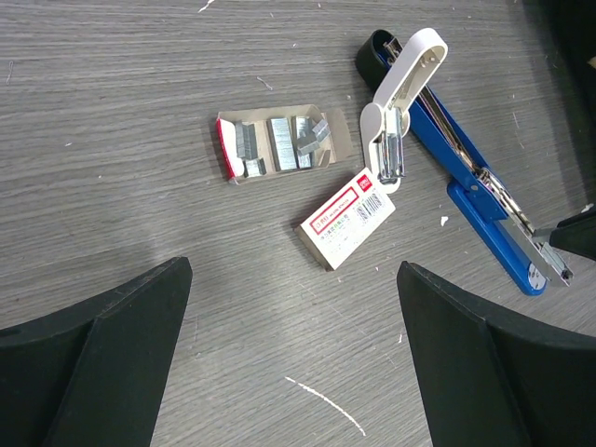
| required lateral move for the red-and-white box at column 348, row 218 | Right. |
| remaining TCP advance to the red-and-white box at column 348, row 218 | 7.8 cm. |
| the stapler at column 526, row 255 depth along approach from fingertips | 10.2 cm. |
